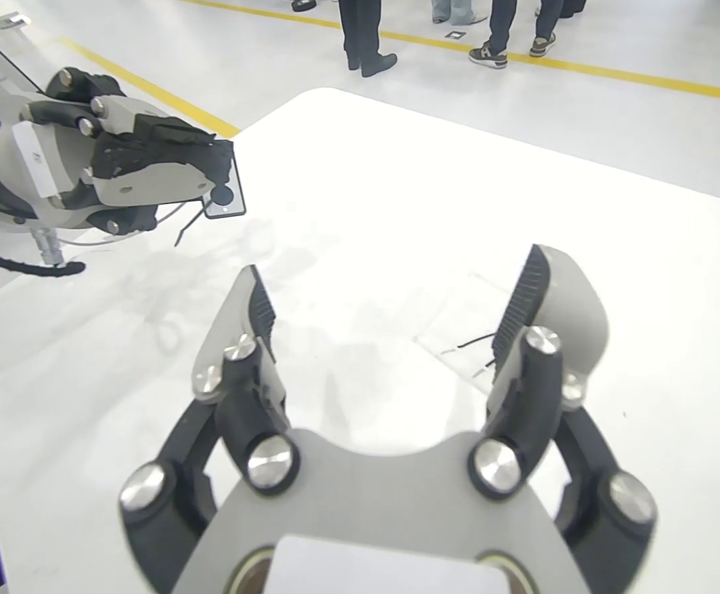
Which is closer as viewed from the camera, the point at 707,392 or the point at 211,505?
the point at 211,505

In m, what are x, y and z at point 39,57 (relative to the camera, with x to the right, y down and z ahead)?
(-3.347, -2.531, 3.056)

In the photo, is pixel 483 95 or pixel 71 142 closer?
pixel 71 142

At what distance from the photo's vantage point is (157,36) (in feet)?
9.40

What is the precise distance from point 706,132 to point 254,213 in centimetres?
190.2

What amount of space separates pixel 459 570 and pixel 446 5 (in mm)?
2963

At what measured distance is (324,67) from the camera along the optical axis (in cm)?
199.6

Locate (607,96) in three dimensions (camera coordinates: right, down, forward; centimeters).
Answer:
(129.2, -104.5, 129.6)

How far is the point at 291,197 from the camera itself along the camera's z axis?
0.40m

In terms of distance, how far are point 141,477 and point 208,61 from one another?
3.31m

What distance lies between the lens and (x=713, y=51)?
4.157ft

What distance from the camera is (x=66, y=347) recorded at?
34.4 centimetres

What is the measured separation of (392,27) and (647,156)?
2156mm

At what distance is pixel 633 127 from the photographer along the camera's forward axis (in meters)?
1.17

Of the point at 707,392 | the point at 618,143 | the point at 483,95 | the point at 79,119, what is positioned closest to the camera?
the point at 79,119

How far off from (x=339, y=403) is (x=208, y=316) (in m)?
0.17

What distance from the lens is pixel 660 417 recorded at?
8.09 inches

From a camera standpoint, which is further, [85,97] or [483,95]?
[483,95]

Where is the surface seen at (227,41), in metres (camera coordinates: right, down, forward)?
(-1.224, -2.370, 2.531)

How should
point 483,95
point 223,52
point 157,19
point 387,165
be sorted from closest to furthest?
point 387,165 < point 483,95 < point 223,52 < point 157,19

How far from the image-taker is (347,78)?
185.8cm

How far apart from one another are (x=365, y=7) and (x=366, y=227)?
1.99 meters

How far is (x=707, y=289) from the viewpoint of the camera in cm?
23.1
